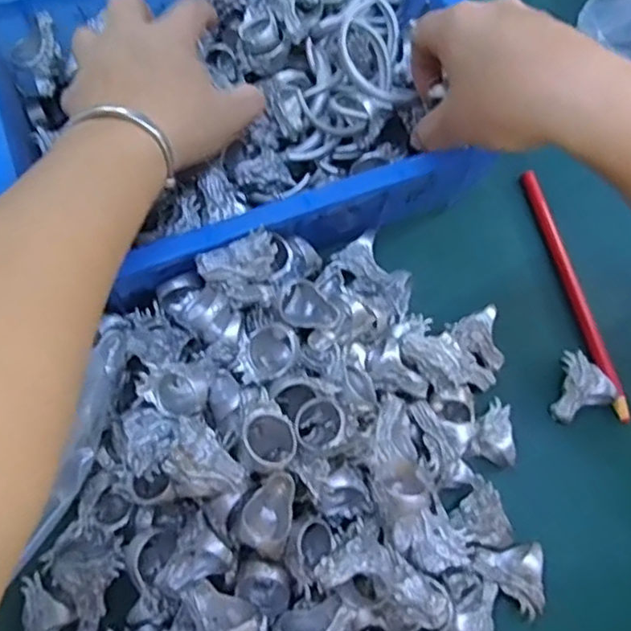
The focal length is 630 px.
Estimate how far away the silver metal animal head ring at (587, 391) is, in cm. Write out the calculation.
Edge pixels: (567, 350), (567, 423)
Actual span ~ 4.3 cm
Span in pixels = 423 - 350 = 73 px
Distance = focal length * actual span / span in pixels = 630 * 4.3 / 73 = 37.1 cm
